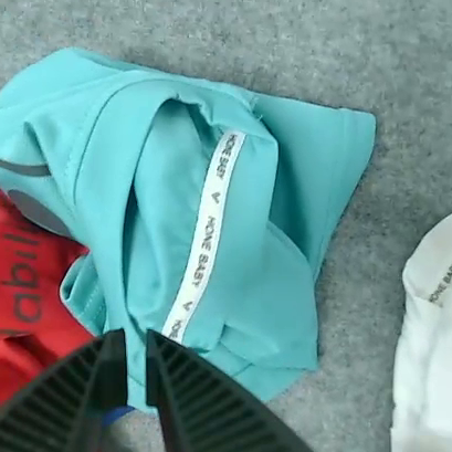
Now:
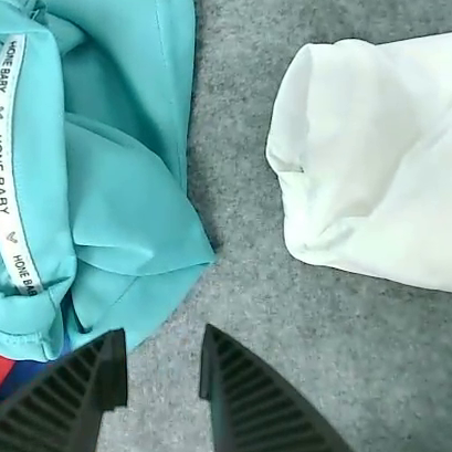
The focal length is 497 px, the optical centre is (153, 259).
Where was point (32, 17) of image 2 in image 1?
[258, 121]
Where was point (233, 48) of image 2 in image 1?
[388, 187]
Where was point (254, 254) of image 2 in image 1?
[349, 374]
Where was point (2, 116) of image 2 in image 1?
[218, 201]
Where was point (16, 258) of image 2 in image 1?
[177, 321]
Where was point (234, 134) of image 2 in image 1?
[365, 262]
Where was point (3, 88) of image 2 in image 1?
[221, 176]
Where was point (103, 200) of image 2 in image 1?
[264, 295]
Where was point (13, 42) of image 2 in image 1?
[234, 136]
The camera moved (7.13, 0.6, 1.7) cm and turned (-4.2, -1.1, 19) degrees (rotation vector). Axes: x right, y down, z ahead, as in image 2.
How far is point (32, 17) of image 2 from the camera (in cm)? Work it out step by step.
Same point in image 1: (258, 121)
Lens distortion: small
Corrected for the turn = (258, 121) rotated by (4.2, 1.1, -19) degrees = (212, 52)
Parallax in x = 212 - 32 = 180 px
Pixels from centre = 212 - 153 = 59 px
Depth = (focal length * move right - pixels from centre * move ahead) / parallax = (497 * 7.13 - 59 * 1.7) / 180 = (3543.61 - 100.3) / 180 = 3443.31 / 180 = 19.1 cm
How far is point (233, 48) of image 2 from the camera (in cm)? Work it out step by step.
Same point in image 1: (388, 187)
Lens distortion: small
Corrected for the turn = (388, 187) rotated by (4.2, 1.1, -19) degrees = (361, 72)
Parallax in x = 361 - 233 = 128 px
Pixels from centre = 361 - 153 = 208 px
Depth = (focal length * move right - pixels from centre * move ahead) / parallax = (497 * 7.13 - 208 * 1.7) / 128 = (3543.61 - 353.6) / 128 = 3190.01 / 128 = 24.9 cm
